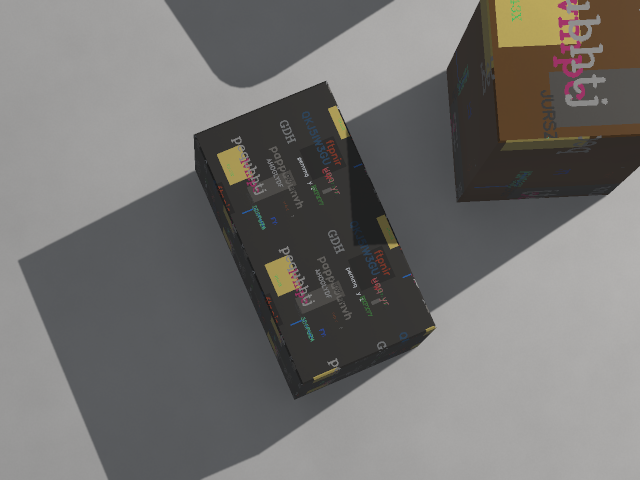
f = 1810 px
foreground pick, the spot at pixel (557, 25) vs the spot at pixel (365, 61) ... The spot at pixel (557, 25).
the spot at pixel (515, 475) distance to camera ... 87.1 cm.
the box at pixel (311, 239) depth ... 80.6 cm.
Distance (the box at pixel (311, 239), the spot at pixel (557, 25)) ... 14.4 cm.
measured depth of the spot at pixel (562, 274) ... 88.9 cm.
the spot at pixel (8, 342) depth from viewpoint ... 86.8 cm.
viewer distance to the spot at pixel (228, 182) ... 80.9 cm.
depth at the spot at pixel (310, 154) ... 81.3 cm.
